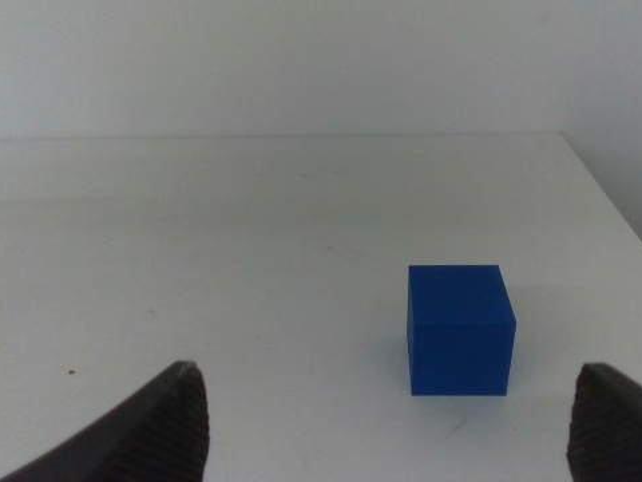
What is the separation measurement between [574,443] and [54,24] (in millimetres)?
630

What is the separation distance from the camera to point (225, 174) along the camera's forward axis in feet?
1.872

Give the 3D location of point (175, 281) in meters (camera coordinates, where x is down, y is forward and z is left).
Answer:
(0.028, 0.422, 0.100)

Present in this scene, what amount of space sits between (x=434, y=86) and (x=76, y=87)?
0.365m

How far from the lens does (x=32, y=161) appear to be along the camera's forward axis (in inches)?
24.09

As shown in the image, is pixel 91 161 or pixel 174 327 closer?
pixel 174 327

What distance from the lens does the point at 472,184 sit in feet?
1.753

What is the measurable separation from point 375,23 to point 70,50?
30.3 centimetres

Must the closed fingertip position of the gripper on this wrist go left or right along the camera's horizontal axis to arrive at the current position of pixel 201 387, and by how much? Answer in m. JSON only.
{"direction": "left", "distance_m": 0.036}

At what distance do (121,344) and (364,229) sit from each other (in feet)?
0.654

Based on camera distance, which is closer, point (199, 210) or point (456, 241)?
point (456, 241)

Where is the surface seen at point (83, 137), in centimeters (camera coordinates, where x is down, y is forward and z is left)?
(-11.1, 66.2, 25.3)

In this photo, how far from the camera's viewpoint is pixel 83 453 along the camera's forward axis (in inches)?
3.28

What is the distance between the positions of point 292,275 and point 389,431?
15.2 centimetres

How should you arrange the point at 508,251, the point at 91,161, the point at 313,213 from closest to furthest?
the point at 508,251 < the point at 313,213 < the point at 91,161

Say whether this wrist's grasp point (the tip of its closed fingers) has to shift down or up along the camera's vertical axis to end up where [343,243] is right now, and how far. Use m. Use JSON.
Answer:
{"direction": "up", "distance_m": 0.031}

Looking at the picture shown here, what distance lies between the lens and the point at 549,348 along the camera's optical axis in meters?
0.347

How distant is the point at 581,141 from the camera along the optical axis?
0.629 meters

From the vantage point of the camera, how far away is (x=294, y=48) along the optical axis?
1.972 feet

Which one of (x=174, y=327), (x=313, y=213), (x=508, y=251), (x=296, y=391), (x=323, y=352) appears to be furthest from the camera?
(x=313, y=213)

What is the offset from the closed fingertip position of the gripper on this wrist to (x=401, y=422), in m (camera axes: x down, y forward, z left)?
(0.060, 0.188, -0.028)

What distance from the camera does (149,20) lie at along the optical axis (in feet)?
1.960

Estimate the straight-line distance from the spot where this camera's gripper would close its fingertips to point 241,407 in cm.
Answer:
21.6

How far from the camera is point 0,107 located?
65.0 cm

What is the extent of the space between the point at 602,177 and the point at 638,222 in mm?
76

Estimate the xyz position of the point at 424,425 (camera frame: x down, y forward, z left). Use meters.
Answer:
(0.093, 0.304, -0.053)

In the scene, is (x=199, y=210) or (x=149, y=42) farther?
(x=149, y=42)
